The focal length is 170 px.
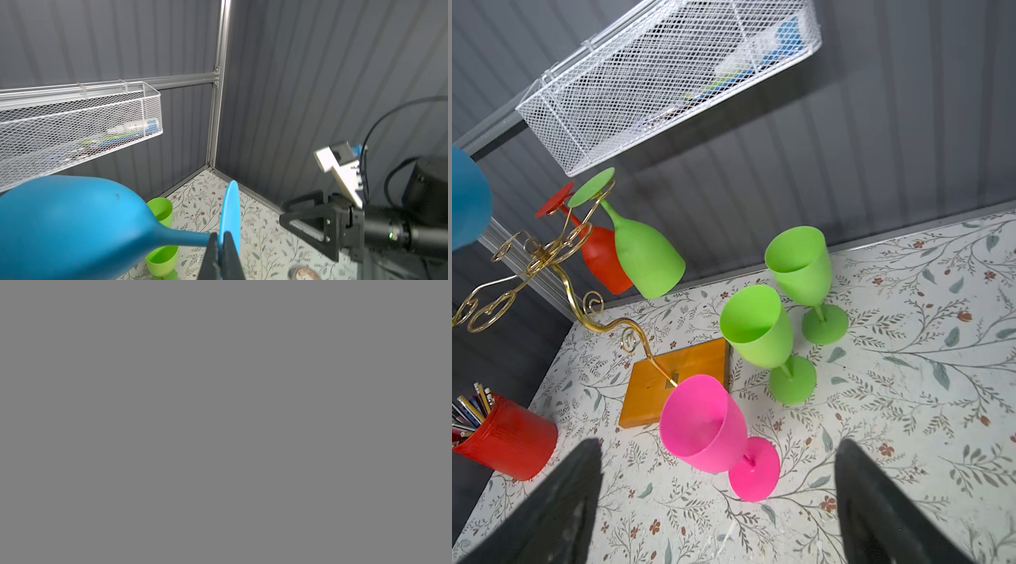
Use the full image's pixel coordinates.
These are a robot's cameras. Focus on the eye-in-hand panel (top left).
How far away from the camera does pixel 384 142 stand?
53.5 centimetres

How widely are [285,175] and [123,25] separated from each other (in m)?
0.741

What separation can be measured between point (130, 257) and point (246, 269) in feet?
1.889

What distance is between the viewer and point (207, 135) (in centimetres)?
93.0

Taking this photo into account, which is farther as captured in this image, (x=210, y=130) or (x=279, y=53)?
(x=210, y=130)

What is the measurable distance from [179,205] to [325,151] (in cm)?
61.6

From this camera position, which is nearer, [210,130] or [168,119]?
[168,119]

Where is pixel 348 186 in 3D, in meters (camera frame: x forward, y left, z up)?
(0.255, -0.178, -0.062)

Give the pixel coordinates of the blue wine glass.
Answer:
(59, 235)

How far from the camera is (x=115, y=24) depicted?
425 mm

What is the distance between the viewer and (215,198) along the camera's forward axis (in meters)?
0.782

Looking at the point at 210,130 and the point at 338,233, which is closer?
the point at 338,233

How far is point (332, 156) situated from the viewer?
0.265 m

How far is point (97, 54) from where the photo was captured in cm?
41.8

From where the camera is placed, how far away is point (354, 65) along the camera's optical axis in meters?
0.523

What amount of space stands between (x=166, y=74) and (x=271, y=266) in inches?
27.12

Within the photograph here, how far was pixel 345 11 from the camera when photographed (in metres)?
0.501

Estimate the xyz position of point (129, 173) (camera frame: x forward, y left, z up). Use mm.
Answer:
(613, 337, -111)
